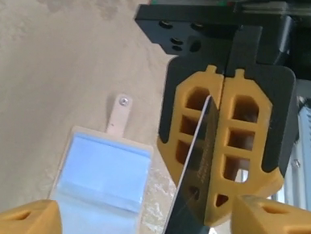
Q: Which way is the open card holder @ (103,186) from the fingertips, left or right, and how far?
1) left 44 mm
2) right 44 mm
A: 1
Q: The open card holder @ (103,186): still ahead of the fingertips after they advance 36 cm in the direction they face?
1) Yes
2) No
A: 2
